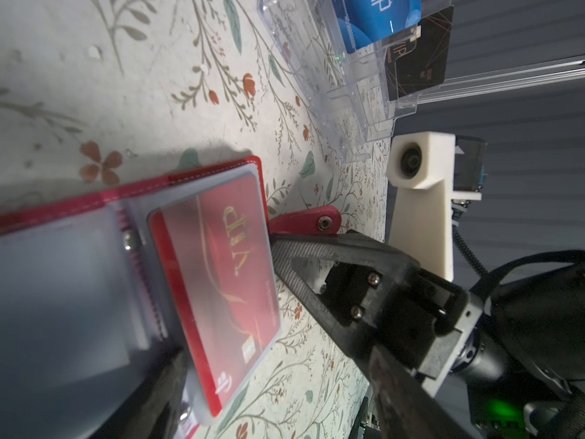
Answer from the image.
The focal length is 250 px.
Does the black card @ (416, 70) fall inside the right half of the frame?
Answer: yes
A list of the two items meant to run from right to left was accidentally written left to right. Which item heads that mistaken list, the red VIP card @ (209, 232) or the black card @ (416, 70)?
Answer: the red VIP card
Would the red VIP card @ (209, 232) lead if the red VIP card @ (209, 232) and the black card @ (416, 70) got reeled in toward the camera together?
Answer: yes
